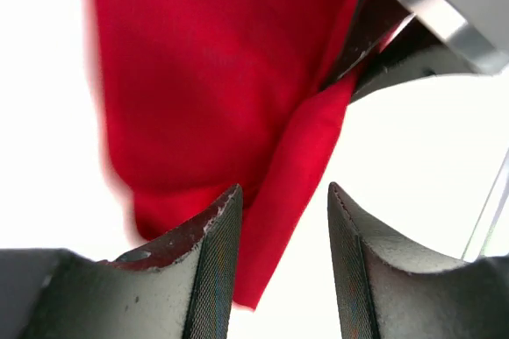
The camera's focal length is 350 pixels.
> Is the cloth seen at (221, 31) on the gripper's right or left side?
A: right B: left
B
> Forward gap along the gripper's pointing direction between gripper tips and the cloth?
A: 12.0 centimeters B: 96.9 centimeters C: 48.3 centimeters D: 24.1 centimeters
A
